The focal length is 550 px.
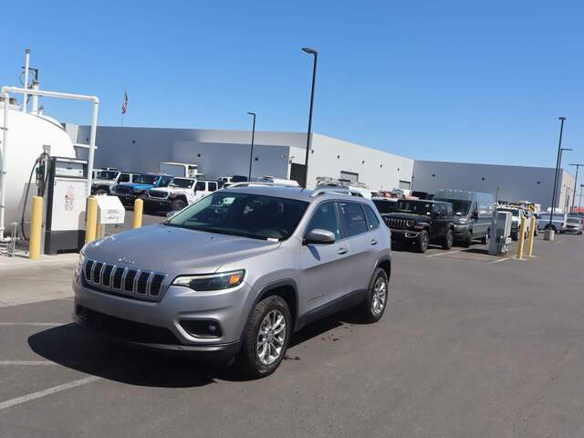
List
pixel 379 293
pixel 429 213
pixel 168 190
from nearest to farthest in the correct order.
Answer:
pixel 379 293 < pixel 429 213 < pixel 168 190

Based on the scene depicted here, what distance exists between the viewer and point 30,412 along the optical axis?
4039mm

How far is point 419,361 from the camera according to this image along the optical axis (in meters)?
5.96

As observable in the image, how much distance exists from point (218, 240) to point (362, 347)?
7.46 ft

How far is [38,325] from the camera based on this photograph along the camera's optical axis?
6.31m

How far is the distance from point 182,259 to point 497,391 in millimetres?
3154

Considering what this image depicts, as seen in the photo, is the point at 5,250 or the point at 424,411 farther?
the point at 5,250

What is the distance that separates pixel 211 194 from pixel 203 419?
117 inches

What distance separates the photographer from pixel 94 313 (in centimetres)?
478

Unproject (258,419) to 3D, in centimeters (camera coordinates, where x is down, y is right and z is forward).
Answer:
(152, -25, 420)

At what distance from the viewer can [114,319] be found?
4.64 meters

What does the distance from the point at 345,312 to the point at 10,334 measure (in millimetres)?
4307

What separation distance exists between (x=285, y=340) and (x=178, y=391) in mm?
1132

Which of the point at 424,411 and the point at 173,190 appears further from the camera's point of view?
the point at 173,190

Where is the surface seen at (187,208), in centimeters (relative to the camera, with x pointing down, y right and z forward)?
(-12, -122, 645)

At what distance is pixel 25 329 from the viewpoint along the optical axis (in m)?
6.10

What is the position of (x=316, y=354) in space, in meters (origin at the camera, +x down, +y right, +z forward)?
(1.44, 0.26, 5.91)

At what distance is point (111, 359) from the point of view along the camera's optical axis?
5219 millimetres

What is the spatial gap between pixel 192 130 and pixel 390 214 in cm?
4532

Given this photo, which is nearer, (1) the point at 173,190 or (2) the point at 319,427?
(2) the point at 319,427

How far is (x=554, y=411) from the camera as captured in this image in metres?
4.81

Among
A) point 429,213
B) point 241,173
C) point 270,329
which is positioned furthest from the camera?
point 241,173

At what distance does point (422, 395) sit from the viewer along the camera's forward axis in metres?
4.96
